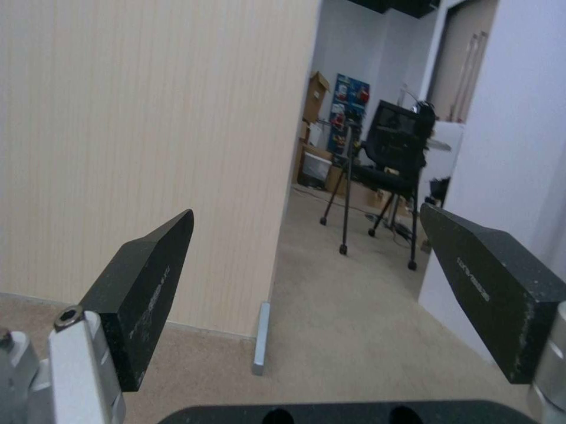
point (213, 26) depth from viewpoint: 73.7 centimeters
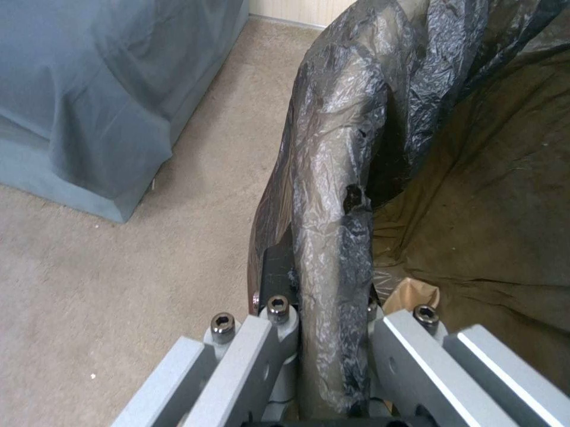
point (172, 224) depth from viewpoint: 59.7 centimeters
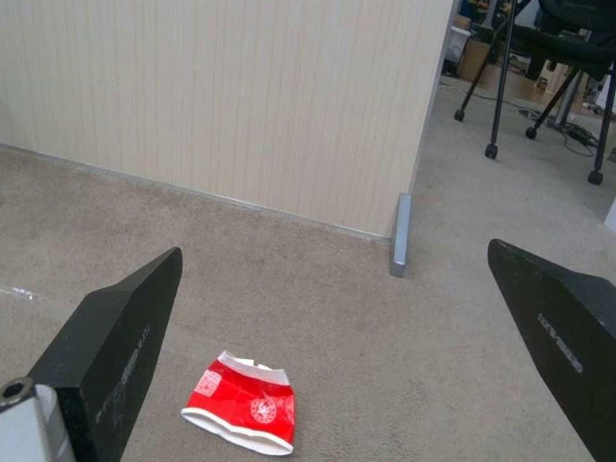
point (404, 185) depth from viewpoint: 100.0 centimeters
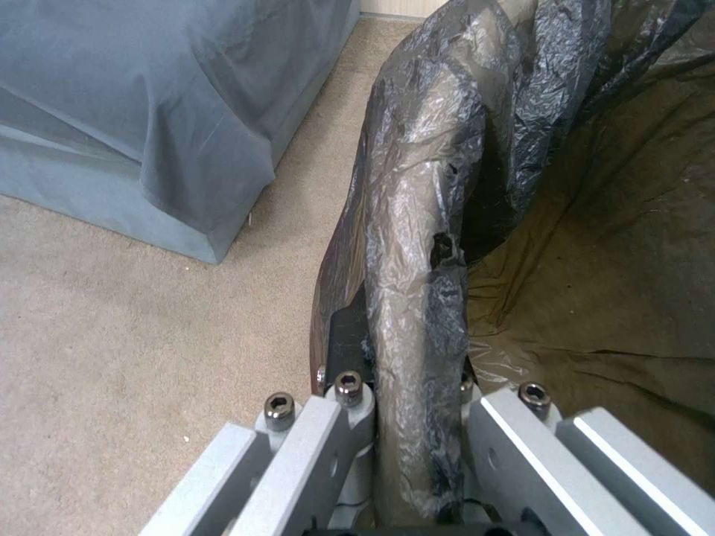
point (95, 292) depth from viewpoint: 62.8 centimeters
